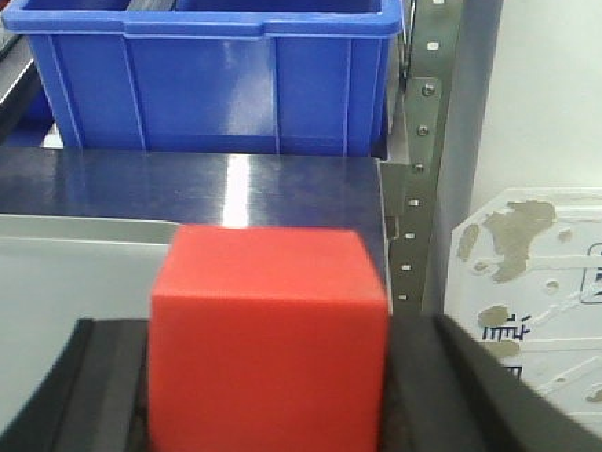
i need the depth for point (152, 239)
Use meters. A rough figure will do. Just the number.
0.53
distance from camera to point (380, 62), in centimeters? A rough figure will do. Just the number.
62
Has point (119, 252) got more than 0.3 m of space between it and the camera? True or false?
true
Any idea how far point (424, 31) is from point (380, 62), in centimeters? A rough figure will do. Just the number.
14
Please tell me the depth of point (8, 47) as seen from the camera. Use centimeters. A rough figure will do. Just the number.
85
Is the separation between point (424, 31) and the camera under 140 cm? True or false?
true
